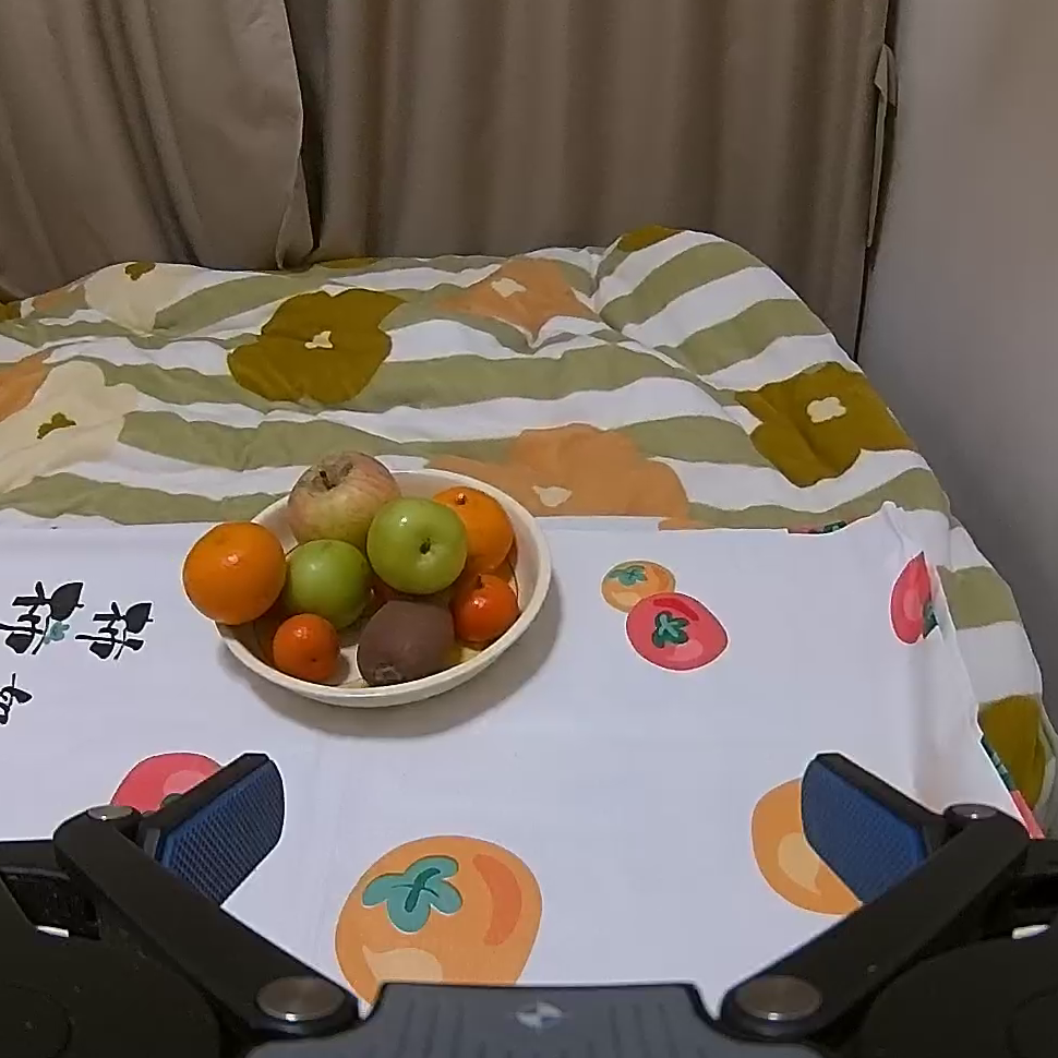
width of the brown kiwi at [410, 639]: 5.0 centimeters.
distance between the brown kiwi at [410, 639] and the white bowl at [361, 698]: 4.0 centimeters.
